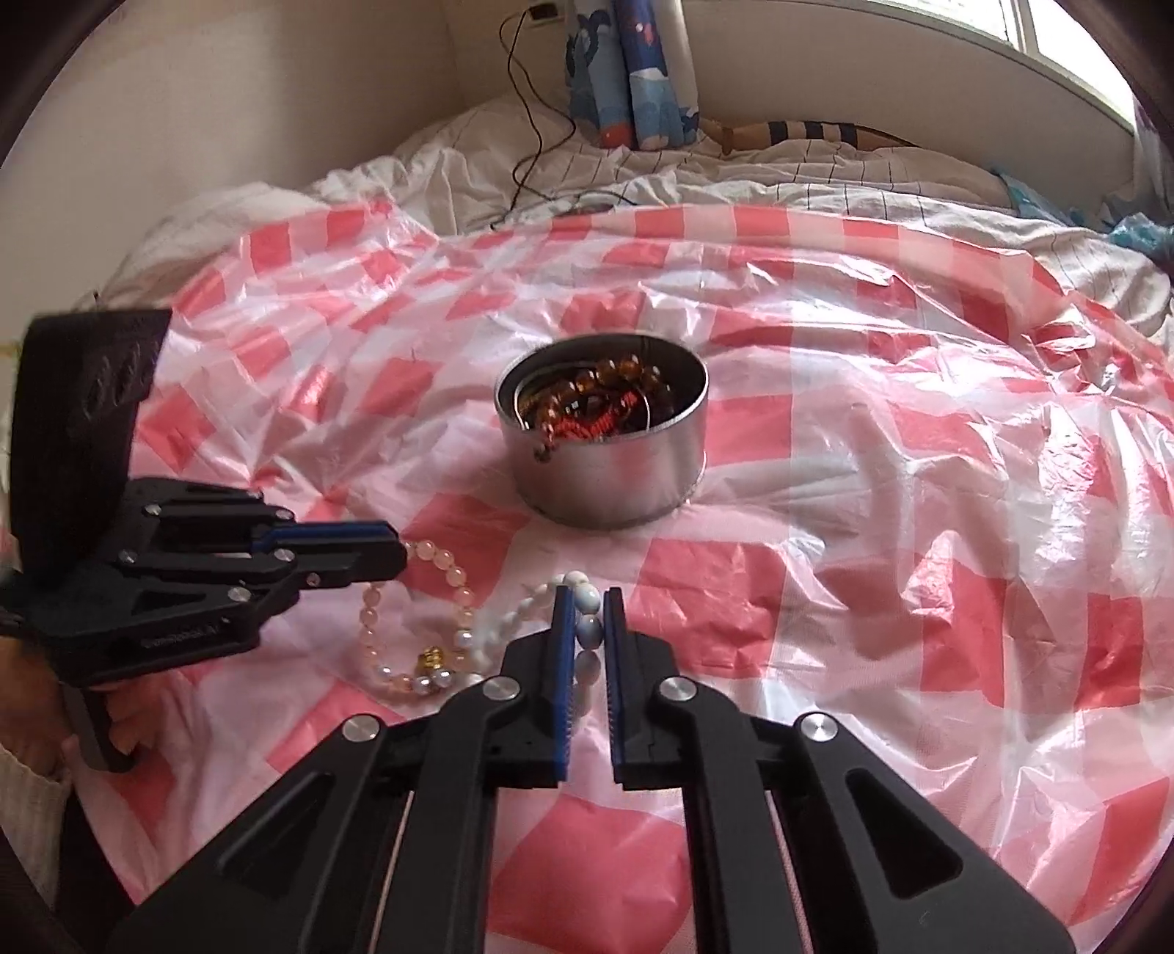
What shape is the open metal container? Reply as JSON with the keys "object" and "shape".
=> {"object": "open metal container", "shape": "short cylinder"}
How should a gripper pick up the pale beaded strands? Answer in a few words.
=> Pinch the beads gently and lift slowly.
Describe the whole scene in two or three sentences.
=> A shiny red and white checked plastic sheet is spread over what looks like a bed, with a round metal tin holding beaded jewelry in the middle. Two black grippers with blue pads are in view, one at the bottom and one held by a hand on the left, near pale beaded strands lying on the sheet. Behind them are rumpled pale bedding, a black cable, a patterned curtain and a bright window.
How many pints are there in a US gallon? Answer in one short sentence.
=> There are eight pints in a US gallon.
For my lab report, what is the width of the metal tin at <608, 470>, in millimeters? Digits only.
=> 88
depth of the metal tin at <608, 470>
Use millimeters. Digits only.
=> 179
